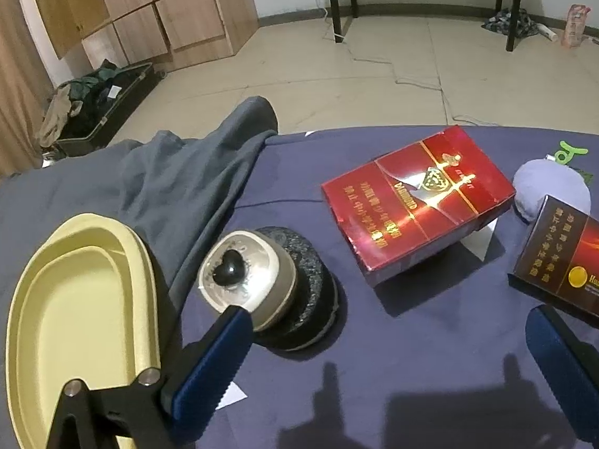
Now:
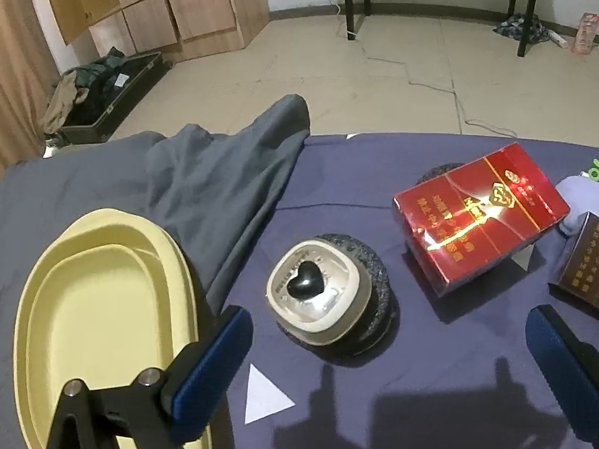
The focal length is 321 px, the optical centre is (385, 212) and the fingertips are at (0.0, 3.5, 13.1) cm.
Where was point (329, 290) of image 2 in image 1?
[250, 277]
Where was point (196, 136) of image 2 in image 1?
[166, 142]
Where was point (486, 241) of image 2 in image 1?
[415, 228]
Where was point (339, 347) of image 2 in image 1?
[273, 336]
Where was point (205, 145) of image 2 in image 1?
[175, 149]
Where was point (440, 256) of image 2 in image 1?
[363, 244]
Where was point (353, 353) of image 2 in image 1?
[298, 346]
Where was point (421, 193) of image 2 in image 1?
[348, 181]
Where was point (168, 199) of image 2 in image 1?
[138, 202]
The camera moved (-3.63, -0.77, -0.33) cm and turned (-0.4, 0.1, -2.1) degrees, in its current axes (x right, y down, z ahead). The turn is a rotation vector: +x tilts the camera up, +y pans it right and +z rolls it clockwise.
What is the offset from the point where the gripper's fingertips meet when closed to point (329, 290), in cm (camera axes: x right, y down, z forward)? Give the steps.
Same point in image 1: (250, 277)
Lens distortion: too large to triangulate
Depth by eye ≈ 13.1 cm
Right of the camera ≈ -2.4 cm
Down from the camera ≈ 3.3 cm
From the fingertips = (right, down, depth) - fingertips = (-2.4, 3.3, 13.1) - (0.0, 3.5, 13.1) = (-2.4, -0.2, 0.0) cm
Is that point where the fingertips would close? maybe
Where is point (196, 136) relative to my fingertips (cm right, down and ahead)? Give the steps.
Same point in image 1: (166, 142)
Lens distortion: too large to triangulate
Depth by eye ≈ 27.2 cm
Right of the camera ≈ -18.7 cm
Down from the camera ≈ -7.5 cm
From the fingertips = (right, down, depth) - fingertips = (-18.7, -7.5, 27.2) - (0.0, 3.5, 13.1) = (-18.7, -11.0, 14.1) cm
Is that point where the fingertips would close? no
